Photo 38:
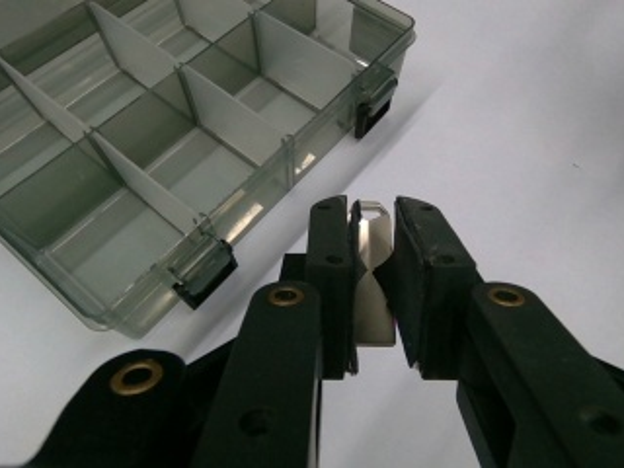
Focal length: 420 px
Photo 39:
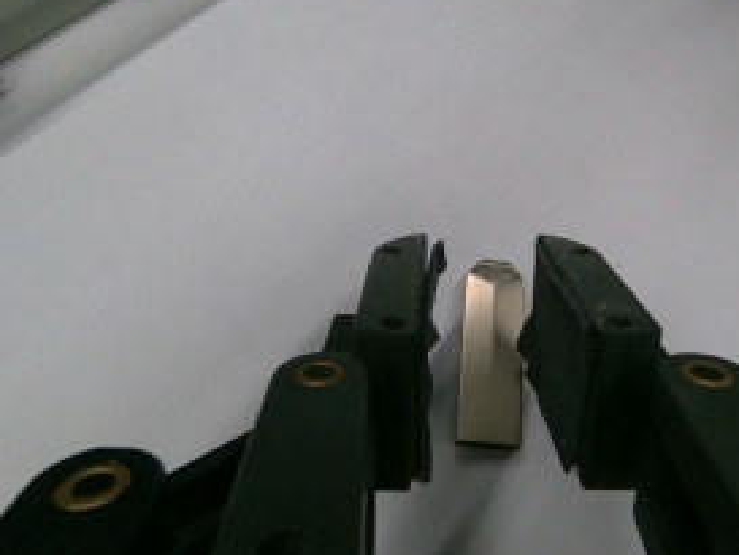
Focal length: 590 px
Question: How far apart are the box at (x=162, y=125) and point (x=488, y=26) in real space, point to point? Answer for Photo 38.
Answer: 21.4 centimetres

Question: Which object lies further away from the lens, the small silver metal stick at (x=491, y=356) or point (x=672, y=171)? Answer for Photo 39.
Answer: point (x=672, y=171)

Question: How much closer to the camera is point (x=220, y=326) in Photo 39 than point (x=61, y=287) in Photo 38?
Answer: 2.9 centimetres

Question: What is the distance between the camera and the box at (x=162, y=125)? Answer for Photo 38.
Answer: 20.5 centimetres

